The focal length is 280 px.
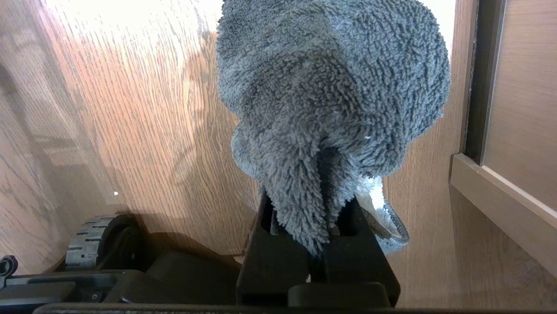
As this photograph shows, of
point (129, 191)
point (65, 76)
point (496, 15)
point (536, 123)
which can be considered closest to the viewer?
point (536, 123)

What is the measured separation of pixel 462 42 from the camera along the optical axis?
16.92 inches

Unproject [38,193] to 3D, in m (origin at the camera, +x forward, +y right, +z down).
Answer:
(0.523, -0.449, 0.072)

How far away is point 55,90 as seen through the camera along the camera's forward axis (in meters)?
0.446

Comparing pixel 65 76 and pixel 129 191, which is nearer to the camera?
pixel 65 76

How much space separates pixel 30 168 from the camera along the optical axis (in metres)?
0.502

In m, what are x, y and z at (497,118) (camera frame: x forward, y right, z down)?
(0.382, 0.308, -0.052)

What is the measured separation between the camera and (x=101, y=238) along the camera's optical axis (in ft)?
1.441

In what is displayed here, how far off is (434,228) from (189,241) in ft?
1.641

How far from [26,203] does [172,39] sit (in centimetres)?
43.4

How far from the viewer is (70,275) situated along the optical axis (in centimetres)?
37.2

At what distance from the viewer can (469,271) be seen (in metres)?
0.617

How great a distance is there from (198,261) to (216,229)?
6.6 cm

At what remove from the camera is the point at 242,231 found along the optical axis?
550mm

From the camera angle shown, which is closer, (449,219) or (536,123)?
(536,123)

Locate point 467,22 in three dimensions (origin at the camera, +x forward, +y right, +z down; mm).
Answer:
(421, 292, -204)

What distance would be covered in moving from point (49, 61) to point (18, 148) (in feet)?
0.589

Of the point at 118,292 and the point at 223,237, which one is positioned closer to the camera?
the point at 118,292

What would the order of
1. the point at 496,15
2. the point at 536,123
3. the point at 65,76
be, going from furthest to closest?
1. the point at 65,76
2. the point at 496,15
3. the point at 536,123

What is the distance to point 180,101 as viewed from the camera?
45.2cm

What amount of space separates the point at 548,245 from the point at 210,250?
521 mm

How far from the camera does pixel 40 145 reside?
484 millimetres

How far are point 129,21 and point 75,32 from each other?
84mm
